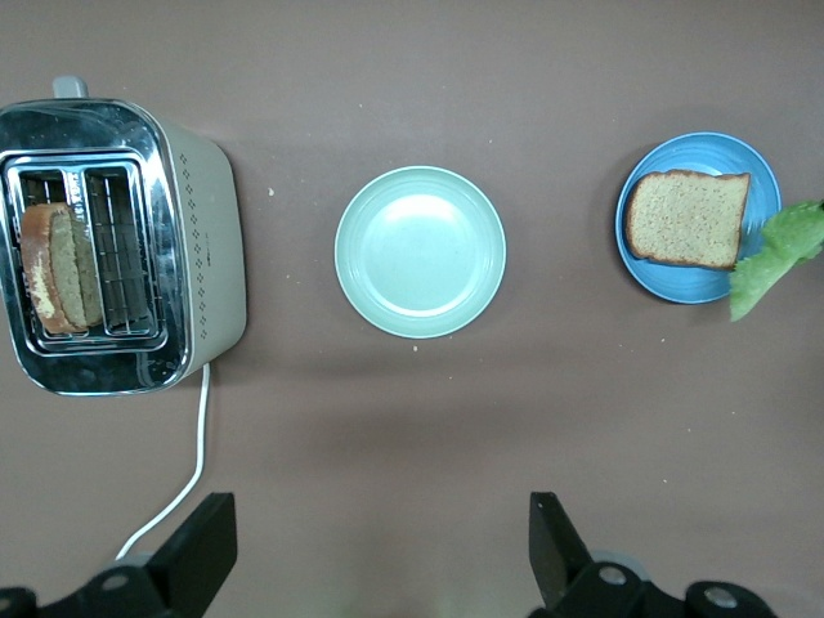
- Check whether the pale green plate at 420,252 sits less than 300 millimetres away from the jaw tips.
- No
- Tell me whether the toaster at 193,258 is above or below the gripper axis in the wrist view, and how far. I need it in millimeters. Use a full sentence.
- In the gripper frame, the vertical correction needed to align with the toaster at 193,258 is 88 millimetres up.
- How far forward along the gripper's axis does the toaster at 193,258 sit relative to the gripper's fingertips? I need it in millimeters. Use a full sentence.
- For the fingertips to be even with the toaster at 193,258, the arm must advance 284 millimetres.
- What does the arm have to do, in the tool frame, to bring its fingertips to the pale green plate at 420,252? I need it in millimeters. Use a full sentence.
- Using the gripper's own axes, the move from the fingertips to the pale green plate at 420,252 is 14 millimetres right, 98 millimetres up and 438 millimetres forward.
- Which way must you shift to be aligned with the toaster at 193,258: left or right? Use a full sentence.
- To line up with the toaster at 193,258, the gripper must shift left.
